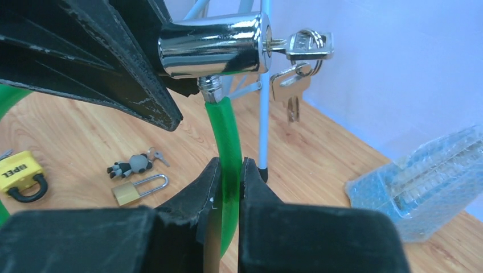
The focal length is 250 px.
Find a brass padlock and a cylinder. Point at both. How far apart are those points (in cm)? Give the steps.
Brass padlock: at (126, 193), depth ~ 31.5 cm
Cylinder: at (213, 45), depth ~ 8.5 cm
Gap across the image ~ 17.3 cm
Depth gap = 31.5 - 8.5 = 23.0 cm
Distance = sqrt(gap across the image**2 + depth gap**2) = sqrt(17.3**2 + 23.0**2) = 28.8 cm
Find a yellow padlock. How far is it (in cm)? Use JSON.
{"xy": [20, 170], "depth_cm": 28.6}
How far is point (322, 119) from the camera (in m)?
0.590
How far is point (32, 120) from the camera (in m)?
0.374
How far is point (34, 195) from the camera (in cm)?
28.2
